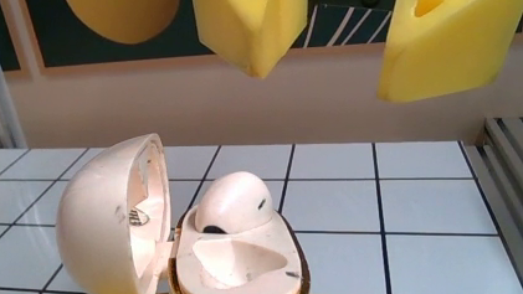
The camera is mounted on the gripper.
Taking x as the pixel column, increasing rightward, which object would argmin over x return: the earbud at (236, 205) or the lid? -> the lid
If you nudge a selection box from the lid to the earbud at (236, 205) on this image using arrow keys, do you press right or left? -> right
